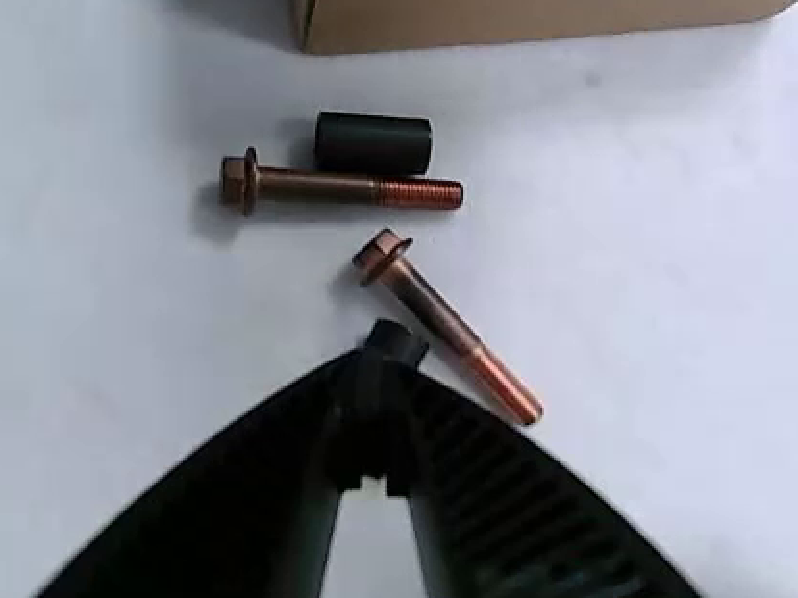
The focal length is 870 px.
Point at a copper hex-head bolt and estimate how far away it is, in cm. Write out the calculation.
Location: (383, 262)
Endpoints: (368, 244), (532, 392)
Size in pixels = √((532 - 368)² + (392 - 244)²) = 221 px
Actual size ≈ 6.8 cm
Distance from the camera = focal length × actual size / size in pixels = 870 × 6.8 / 221 = 26.8 cm
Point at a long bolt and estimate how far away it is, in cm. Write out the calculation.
Location: (247, 181)
Endpoints: (220, 181), (454, 181)
Size in pixels = 454 - 220 = 234 px
Actual size ≈ 7.1 cm
Distance from the camera = focal length × actual size / size in pixels = 870 × 7.1 / 234 = 26.4 cm
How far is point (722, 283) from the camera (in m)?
0.292
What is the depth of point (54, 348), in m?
0.235
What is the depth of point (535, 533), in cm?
9.3
